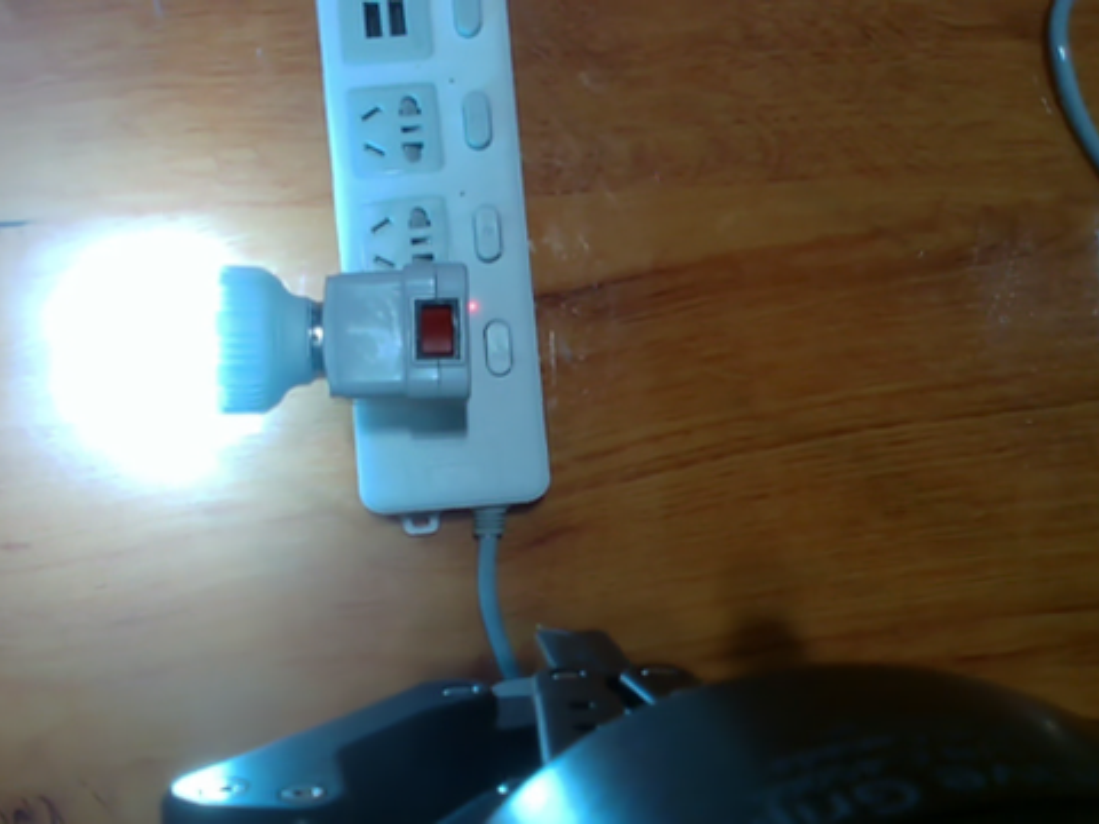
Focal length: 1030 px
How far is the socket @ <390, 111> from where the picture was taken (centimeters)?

38.1 centimeters

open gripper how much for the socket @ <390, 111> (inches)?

1.3 inches

